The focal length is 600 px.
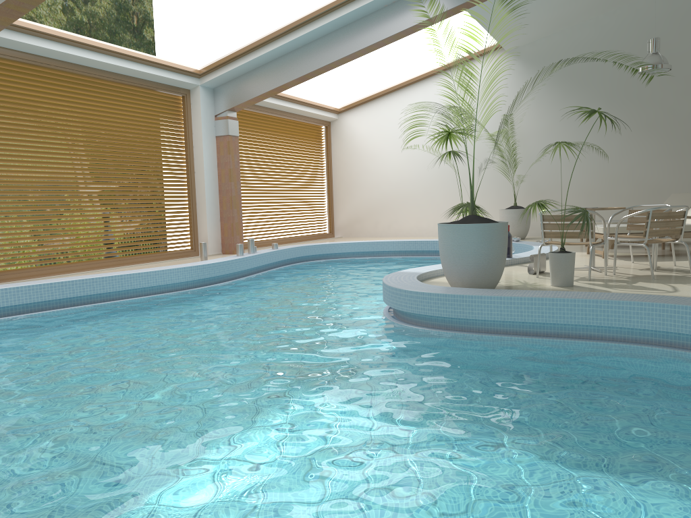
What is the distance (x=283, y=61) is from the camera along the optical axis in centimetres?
1028

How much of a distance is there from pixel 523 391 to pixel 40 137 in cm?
767

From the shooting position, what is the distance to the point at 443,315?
5.10m

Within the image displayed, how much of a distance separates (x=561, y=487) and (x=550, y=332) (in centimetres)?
265

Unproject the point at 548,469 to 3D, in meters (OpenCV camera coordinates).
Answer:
(0.84, 0.87, 2.47)

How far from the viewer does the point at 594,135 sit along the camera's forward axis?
1274cm

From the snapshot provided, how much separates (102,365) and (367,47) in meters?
7.00

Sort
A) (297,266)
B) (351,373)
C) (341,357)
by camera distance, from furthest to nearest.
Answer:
(297,266) → (341,357) → (351,373)

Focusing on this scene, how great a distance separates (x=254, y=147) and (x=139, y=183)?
3478 mm

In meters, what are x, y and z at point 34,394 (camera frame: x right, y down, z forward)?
(-1.94, 0.84, 3.73)

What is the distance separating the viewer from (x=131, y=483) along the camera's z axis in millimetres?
2457

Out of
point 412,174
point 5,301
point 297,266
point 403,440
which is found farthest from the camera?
point 412,174

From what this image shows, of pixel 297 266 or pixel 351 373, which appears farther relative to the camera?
pixel 297 266

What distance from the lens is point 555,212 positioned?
43.4ft

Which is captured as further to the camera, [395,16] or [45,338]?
[395,16]

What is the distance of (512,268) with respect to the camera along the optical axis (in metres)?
7.45

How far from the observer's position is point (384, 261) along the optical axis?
37.8ft

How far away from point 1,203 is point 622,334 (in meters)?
7.58

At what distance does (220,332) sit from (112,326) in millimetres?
1220

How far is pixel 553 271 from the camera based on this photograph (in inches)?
227

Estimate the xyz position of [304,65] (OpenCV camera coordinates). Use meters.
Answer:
(-0.69, -3.27, 10.10)

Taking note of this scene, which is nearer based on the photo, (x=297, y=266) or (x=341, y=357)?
(x=341, y=357)

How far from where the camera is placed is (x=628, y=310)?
4.43m
